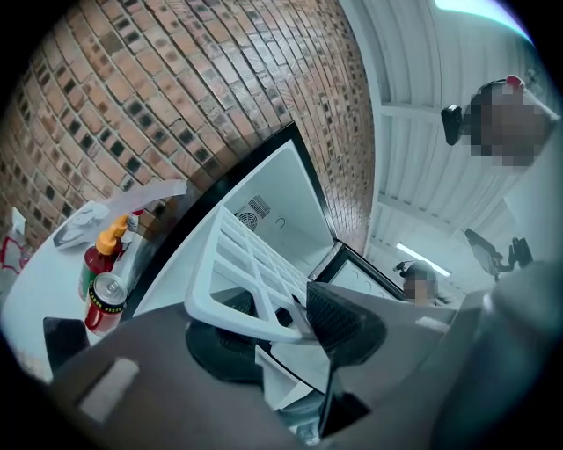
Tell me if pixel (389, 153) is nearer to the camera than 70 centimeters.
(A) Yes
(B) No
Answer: B
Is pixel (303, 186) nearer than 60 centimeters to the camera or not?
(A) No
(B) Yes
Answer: B
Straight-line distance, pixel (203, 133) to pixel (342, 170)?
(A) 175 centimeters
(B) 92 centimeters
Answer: B
